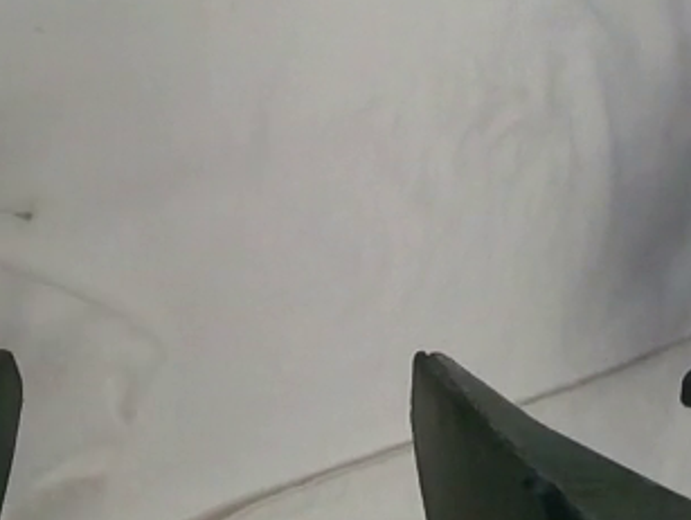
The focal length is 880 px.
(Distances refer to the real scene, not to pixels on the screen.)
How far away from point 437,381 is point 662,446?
0.390 m

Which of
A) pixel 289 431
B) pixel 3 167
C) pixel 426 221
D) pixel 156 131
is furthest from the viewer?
pixel 426 221

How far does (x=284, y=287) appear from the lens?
286 mm

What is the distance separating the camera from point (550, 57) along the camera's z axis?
368mm

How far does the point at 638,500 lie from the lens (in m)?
0.088

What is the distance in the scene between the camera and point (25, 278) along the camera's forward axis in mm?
223

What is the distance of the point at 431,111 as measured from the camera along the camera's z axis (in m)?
0.322

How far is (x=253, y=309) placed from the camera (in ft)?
0.912

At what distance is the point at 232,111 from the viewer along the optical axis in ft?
0.858

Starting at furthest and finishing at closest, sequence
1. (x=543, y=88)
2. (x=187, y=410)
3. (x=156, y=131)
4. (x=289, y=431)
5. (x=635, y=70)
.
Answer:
(x=635, y=70), (x=543, y=88), (x=289, y=431), (x=187, y=410), (x=156, y=131)

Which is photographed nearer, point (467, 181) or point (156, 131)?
point (156, 131)

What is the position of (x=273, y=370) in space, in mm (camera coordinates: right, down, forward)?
(-24, 36, 288)

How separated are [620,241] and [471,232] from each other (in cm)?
11.2

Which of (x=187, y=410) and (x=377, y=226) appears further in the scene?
(x=377, y=226)

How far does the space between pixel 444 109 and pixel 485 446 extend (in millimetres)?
235

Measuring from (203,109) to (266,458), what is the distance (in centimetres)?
11.7

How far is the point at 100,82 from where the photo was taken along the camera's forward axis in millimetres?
230

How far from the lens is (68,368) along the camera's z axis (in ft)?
0.774

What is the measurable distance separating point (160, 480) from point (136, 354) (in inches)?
1.63

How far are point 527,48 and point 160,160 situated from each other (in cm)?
17.7

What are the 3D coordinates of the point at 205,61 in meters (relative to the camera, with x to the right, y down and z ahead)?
(-0.041, -0.058, 0.253)

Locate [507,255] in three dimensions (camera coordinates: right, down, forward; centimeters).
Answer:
(6.5, -0.2, 36.7)

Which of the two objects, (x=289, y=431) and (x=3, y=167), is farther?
(x=289, y=431)
